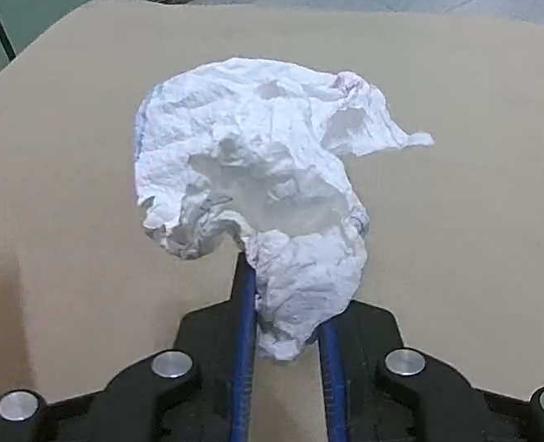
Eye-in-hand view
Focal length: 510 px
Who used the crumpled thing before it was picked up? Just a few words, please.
Can't tell from a photo.
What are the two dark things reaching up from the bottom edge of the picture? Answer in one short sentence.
They are the black gripper's fingers, with blue inner edges.
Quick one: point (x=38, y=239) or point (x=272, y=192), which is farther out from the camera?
point (x=38, y=239)
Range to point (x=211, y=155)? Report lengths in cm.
13.3
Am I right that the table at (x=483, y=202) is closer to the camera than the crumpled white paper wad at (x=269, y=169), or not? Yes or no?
No
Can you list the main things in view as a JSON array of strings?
["crumpled white tissue or paper", "black gripper with blue-edged fingers", "tan tabletop"]
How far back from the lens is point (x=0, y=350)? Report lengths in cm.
25.5
